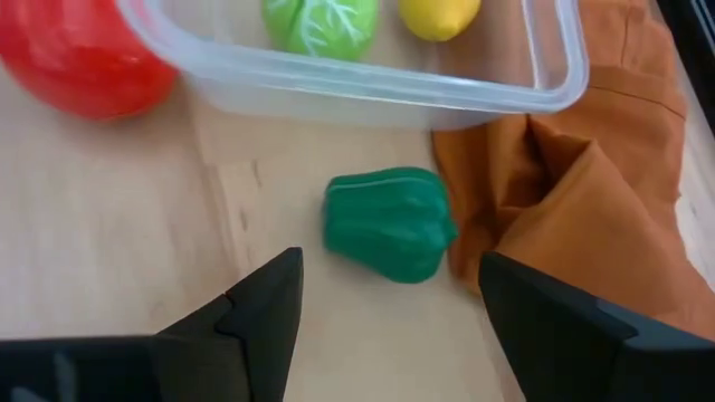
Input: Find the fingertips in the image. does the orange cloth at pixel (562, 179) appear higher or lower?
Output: higher
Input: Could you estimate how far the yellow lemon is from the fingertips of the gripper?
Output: 13.4 centimeters
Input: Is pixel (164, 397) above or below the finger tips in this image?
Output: below
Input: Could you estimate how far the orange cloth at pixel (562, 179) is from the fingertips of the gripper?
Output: 8.6 centimeters
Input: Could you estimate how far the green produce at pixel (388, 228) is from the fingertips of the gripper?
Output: 3.3 centimeters
